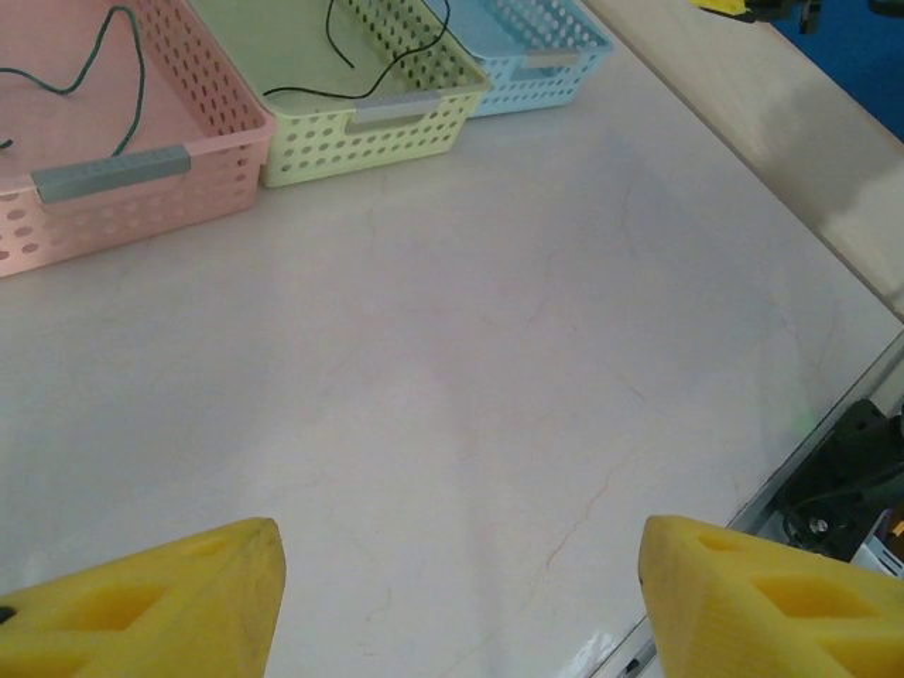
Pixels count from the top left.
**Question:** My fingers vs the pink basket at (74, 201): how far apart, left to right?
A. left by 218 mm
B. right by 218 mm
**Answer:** A

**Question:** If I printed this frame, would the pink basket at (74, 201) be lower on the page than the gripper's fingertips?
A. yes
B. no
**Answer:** B

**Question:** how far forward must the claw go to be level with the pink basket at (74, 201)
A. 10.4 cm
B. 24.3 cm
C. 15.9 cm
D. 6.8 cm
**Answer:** B

